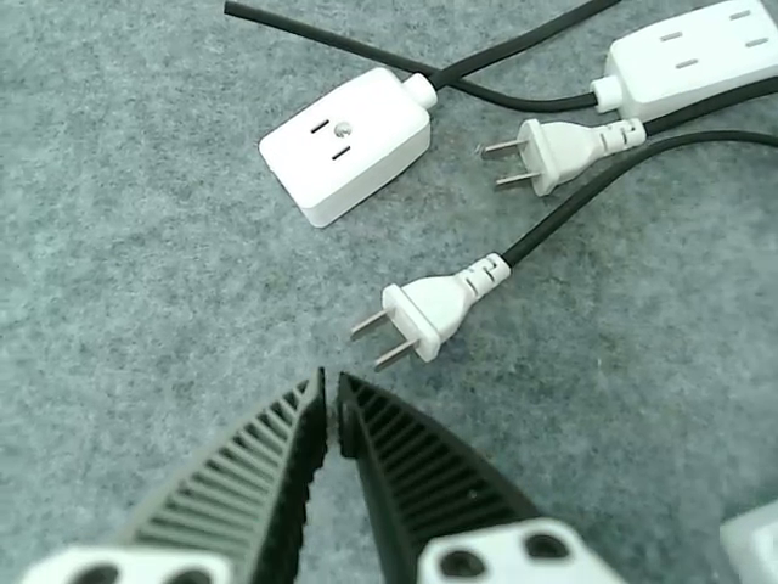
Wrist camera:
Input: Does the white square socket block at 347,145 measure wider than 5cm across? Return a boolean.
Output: false
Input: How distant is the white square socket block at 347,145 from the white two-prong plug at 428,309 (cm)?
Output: roughly 5.0cm
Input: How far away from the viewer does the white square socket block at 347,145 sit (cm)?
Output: roughly 15.0cm
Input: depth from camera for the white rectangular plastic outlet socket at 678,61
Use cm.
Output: roughly 15.7cm
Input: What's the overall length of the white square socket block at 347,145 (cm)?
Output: roughly 5.0cm
